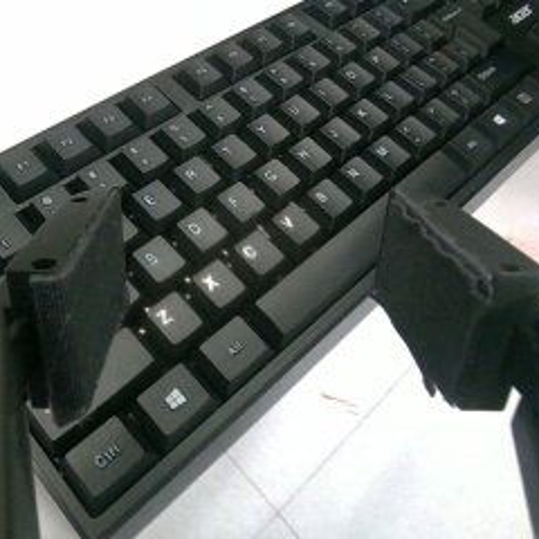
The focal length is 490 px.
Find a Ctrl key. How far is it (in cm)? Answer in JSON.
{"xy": [108, 461], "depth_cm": 13.2}
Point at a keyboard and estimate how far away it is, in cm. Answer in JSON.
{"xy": [367, 95], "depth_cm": 21.8}
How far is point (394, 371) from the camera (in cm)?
17.2
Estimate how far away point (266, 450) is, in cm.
15.4
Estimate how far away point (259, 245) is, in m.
0.17
